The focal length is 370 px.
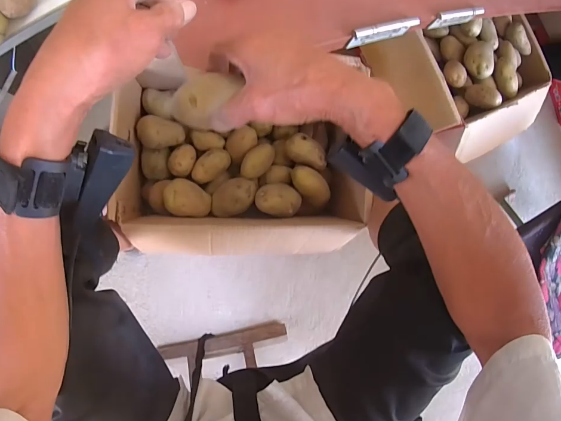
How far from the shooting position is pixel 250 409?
0.381 metres

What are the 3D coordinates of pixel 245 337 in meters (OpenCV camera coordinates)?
(-0.070, 0.282, 0.782)

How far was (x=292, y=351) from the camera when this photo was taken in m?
0.813

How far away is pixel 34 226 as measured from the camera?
0.179 m

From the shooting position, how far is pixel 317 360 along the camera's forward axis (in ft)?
1.435

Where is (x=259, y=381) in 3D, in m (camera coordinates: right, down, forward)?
(-0.019, 0.218, 0.437)

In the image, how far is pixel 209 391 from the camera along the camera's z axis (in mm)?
427

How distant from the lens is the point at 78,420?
0.927ft

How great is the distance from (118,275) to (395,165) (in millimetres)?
678

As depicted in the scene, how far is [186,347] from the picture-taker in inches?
28.95

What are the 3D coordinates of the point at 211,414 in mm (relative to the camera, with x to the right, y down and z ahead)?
(-75, 255, 403)

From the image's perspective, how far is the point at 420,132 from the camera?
0.243 metres

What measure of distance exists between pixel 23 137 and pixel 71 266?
12.9 cm

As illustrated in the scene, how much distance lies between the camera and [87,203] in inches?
8.60
